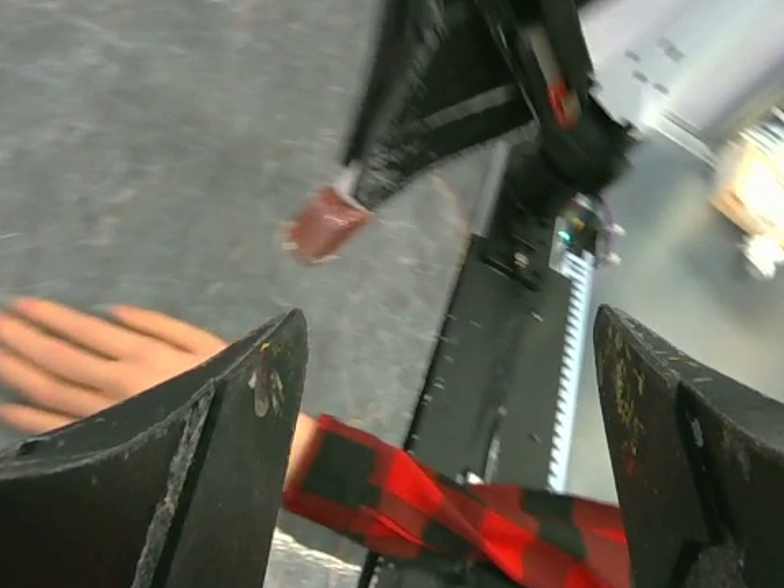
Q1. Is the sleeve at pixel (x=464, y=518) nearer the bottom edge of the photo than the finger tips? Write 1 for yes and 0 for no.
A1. 1

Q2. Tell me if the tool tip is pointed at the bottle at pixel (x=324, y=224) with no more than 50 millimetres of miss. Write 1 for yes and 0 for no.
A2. 0

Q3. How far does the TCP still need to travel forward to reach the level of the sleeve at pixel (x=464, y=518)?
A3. 3.9 centimetres

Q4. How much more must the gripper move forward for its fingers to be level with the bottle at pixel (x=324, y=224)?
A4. 8.9 centimetres

